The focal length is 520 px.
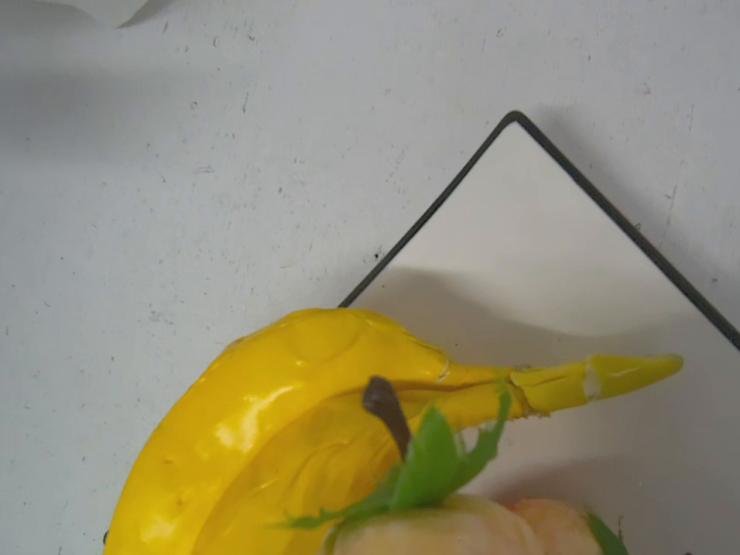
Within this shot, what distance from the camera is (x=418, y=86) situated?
0.203 m

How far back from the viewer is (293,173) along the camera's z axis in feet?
0.711

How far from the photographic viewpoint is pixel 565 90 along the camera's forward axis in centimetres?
18.1

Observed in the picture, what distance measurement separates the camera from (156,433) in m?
0.142

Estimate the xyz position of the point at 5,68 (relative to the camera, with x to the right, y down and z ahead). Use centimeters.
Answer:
(-19.2, -10.2, 29.5)

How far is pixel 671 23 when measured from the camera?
0.569ft

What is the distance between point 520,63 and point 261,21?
4.56 inches

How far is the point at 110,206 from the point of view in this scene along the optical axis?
0.251 metres

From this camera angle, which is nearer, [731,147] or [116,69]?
[731,147]

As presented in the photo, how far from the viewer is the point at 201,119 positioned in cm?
24.0

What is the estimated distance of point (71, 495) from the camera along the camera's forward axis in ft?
0.751

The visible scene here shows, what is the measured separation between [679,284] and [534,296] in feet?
0.138

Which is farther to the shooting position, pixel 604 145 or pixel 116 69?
pixel 116 69

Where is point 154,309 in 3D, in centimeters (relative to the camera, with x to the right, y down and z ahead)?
(-9.3, 1.4, 23.1)

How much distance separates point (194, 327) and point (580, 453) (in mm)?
156

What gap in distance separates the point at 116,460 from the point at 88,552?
0.039 m

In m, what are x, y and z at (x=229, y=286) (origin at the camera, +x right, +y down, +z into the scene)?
(-0.057, 0.005, 0.218)

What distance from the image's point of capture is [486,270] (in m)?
0.175

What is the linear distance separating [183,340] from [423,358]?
0.125 m

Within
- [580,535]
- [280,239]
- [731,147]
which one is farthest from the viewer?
[280,239]

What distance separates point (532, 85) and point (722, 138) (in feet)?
0.204

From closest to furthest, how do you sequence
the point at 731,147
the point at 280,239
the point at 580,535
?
the point at 580,535
the point at 731,147
the point at 280,239

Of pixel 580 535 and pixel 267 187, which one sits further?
pixel 267 187
